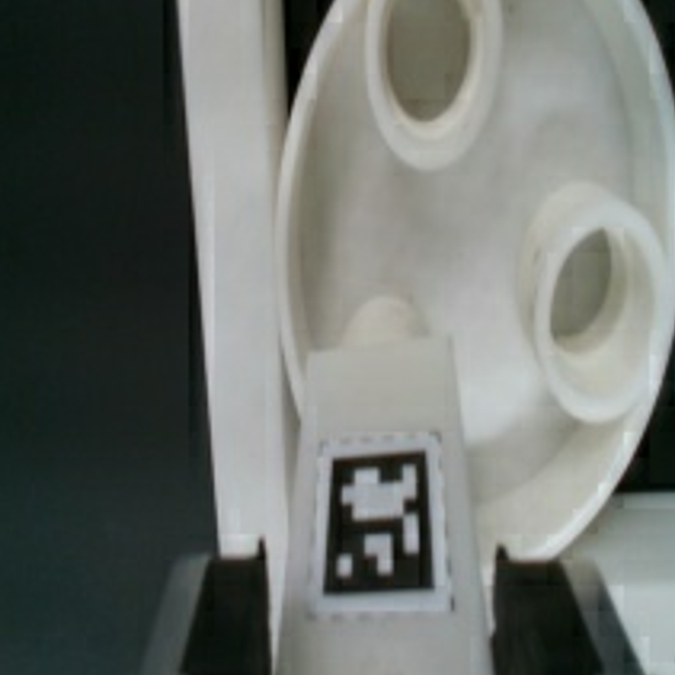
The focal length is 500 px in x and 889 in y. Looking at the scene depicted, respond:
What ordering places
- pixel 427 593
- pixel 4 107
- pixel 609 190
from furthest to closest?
pixel 4 107
pixel 609 190
pixel 427 593

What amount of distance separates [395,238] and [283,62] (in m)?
0.044

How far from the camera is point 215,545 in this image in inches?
7.16

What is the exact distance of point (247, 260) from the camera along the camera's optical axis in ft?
0.446

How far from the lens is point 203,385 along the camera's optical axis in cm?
17.2

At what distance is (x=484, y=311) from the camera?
0.499 ft

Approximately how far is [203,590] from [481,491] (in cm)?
10.3

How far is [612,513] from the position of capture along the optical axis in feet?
0.522

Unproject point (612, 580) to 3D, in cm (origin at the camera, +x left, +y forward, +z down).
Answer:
(-7.7, 14.1, 3.8)

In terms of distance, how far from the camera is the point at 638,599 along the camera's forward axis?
14.0cm

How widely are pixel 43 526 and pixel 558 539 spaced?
0.173 meters

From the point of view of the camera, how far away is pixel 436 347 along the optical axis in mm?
122

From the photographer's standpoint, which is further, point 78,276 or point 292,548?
point 78,276

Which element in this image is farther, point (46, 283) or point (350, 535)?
point (46, 283)

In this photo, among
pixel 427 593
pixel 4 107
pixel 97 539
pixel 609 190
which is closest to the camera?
pixel 427 593

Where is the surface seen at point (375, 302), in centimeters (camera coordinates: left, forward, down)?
(-1.2, 15.4, -0.6)

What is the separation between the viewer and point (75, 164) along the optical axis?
16.3 cm

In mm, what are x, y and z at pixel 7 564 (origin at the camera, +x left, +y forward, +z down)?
(121, 190, 47)

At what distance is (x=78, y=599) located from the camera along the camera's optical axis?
0.622 ft

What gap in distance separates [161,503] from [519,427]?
4.81 inches

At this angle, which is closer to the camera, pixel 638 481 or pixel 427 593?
pixel 427 593

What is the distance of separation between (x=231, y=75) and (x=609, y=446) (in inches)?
4.50

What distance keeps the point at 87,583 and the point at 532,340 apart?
16.1cm
